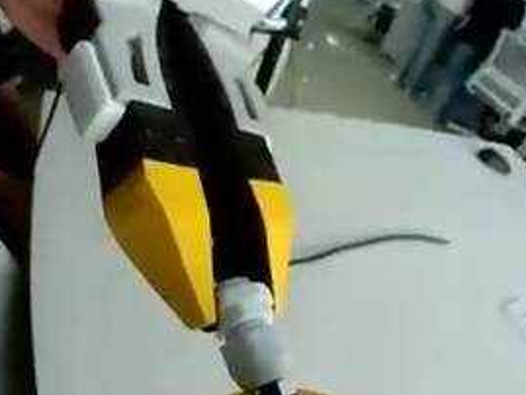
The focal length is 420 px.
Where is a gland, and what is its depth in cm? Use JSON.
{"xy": [247, 323], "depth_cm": 11.3}
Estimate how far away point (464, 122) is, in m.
2.922
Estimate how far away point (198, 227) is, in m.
0.113
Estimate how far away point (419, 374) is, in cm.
38.1
